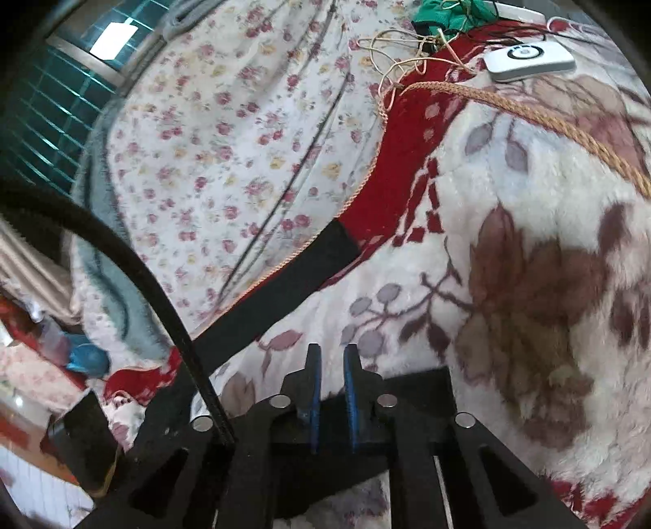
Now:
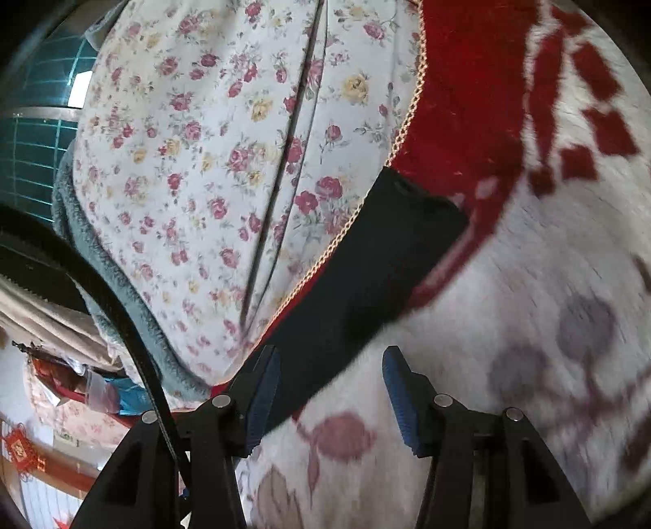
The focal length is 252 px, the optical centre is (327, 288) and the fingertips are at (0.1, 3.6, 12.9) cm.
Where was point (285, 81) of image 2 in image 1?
[297, 152]
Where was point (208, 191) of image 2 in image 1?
[227, 199]
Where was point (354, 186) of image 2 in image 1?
[316, 223]
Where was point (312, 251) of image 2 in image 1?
[282, 254]
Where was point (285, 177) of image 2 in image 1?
[279, 208]
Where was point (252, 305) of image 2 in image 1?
[232, 281]
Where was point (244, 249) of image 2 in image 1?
[241, 243]
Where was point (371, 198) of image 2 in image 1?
[324, 232]
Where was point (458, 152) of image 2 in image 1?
[372, 218]
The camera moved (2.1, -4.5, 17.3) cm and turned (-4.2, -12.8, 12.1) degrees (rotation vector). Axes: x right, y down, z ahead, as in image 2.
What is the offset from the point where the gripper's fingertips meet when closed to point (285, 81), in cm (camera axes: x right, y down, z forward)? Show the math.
In image 1: (297, 152)
Lens distortion: too large to triangulate
Estimated depth: about 17.0 cm
Right of the camera: about -3.8 cm
Down from the camera: about -18.9 cm
From the fingertips = (right, down, depth) - fingertips = (-3.8, -18.9, 17.0) - (0.1, 3.6, 12.9) = (-3.9, -22.5, 4.1) cm
Between the fingers? no
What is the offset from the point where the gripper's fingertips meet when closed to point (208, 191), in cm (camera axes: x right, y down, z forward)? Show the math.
In image 1: (227, 199)
Lens distortion: large, but it mostly cancels out here
Without the rotation = (227, 199) rotated by (4.2, 12.8, -12.1) degrees = (269, 201)
Disparity in x = 269 - 208 = 61 px
Pixels from centre = 269 - 327 = -58 px
Depth = (focal length * move right - pixels from centre * move ahead) / disparity = (252 * 2.1 - (-58) * 17.3) / 61 = (529.2 - (-1003.4)) / 61 = 1532.6 / 61 = 25.1 cm
Right of the camera: about -13.6 cm
Down from the camera: about -11.1 cm
From the fingertips = (right, down, depth) - fingertips = (-13.6, -11.1, 25.1) - (0.1, 3.6, 12.9) = (-13.7, -14.7, 12.2) cm
Between the fingers? no
